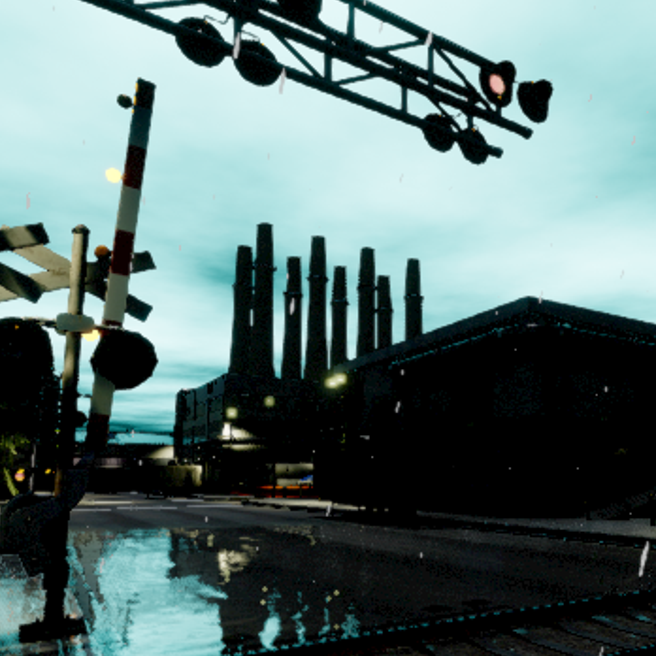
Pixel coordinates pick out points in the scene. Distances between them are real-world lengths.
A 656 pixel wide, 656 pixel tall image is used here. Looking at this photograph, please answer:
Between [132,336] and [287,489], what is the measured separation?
52704mm

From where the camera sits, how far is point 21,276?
772 centimetres

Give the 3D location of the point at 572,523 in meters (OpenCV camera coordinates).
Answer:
(10.14, 8.13, 22.89)

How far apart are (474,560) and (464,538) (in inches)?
236

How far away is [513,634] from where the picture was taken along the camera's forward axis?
275 inches

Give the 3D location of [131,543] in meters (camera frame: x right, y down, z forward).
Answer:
(-6.41, 7.39, 20.83)

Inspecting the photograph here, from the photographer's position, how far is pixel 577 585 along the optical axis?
35.5 feet

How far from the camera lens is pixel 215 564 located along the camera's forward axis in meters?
15.2

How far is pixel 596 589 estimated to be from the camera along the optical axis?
10.4 metres

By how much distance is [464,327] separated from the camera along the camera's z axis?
1292 inches

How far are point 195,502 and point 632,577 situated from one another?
51.3 meters

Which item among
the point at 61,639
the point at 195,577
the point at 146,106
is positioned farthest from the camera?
the point at 195,577

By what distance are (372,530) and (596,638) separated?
18063mm

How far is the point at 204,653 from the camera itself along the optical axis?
7357 millimetres

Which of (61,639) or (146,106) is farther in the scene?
(146,106)

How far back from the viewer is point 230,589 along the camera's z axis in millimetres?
11721

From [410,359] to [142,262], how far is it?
2863cm

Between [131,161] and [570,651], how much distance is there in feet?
28.4

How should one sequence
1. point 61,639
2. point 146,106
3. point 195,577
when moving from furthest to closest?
point 195,577, point 146,106, point 61,639

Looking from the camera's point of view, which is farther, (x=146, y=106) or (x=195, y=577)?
(x=195, y=577)

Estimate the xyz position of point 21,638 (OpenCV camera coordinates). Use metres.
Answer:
(-3.44, 3.62, 7.22)

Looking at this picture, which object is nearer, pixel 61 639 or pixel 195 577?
pixel 61 639

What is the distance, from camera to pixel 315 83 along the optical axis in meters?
9.73
